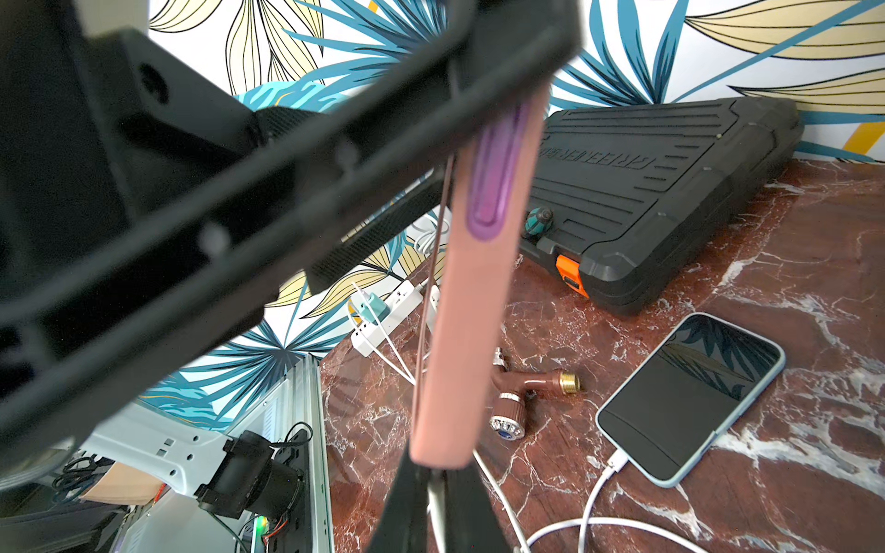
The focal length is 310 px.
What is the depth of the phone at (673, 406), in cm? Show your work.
Real span ~ 15.2 cm
Endpoints: (628, 456), (746, 329)
Apparent span = sqrt((746 - 628)**2 + (456 - 329)**2) = 173 px
Distance from the camera = focal length * real span / apparent span = 310 * 15.2 / 173 = 27.2 cm
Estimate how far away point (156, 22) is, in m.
0.464
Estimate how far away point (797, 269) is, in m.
0.294
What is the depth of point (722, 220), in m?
0.337
